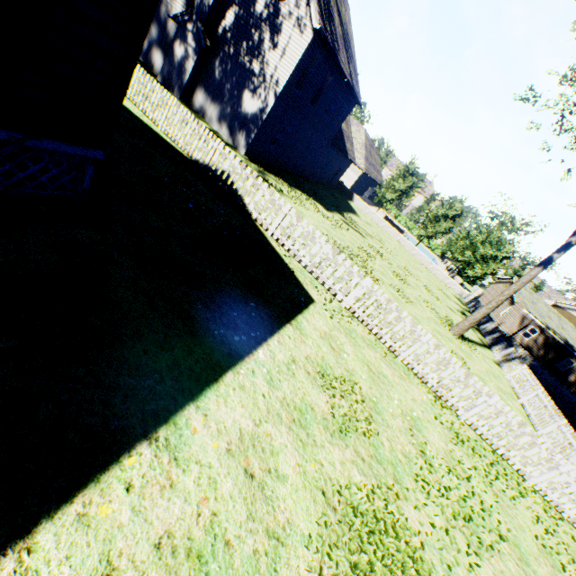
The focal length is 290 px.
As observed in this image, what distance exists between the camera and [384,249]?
24.0 m

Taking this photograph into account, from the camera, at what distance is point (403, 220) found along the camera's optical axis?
63.0m

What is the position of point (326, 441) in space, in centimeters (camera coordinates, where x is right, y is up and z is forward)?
(65, -260, 488)

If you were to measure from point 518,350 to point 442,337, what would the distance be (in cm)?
1241

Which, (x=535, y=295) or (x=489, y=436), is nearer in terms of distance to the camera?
(x=489, y=436)

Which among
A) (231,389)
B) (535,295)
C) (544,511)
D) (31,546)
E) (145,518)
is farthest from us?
(535,295)

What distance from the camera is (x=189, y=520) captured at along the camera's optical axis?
2965mm

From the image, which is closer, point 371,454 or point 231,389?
point 231,389

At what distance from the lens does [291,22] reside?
46.6 ft

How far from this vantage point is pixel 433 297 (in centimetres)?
2184

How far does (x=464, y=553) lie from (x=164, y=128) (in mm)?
14420

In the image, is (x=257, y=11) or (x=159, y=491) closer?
(x=159, y=491)

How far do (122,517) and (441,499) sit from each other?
576 centimetres

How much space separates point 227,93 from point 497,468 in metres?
20.4

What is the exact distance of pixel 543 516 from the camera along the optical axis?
302 inches

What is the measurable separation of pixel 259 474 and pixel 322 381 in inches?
101

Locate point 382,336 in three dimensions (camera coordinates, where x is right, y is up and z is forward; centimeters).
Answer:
(304, -155, 930)

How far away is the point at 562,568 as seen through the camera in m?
6.44

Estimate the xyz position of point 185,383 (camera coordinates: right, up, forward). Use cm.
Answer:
(-144, -135, 405)

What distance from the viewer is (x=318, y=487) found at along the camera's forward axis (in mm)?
4156

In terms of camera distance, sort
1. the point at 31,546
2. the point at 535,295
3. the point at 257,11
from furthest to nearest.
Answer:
the point at 535,295, the point at 257,11, the point at 31,546

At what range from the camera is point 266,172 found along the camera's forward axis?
1745 centimetres

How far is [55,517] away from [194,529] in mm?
1253
